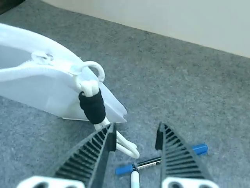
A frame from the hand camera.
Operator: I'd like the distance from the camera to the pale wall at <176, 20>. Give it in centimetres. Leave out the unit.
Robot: 41.6
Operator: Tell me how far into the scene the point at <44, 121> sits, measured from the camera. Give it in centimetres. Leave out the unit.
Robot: 32.0
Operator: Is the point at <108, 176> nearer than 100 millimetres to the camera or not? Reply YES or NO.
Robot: NO
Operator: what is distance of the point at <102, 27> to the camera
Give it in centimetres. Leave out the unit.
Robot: 49.0
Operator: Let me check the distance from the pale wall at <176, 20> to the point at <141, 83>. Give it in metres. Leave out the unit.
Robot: 0.183
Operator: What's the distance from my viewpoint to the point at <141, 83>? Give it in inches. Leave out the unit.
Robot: 14.2
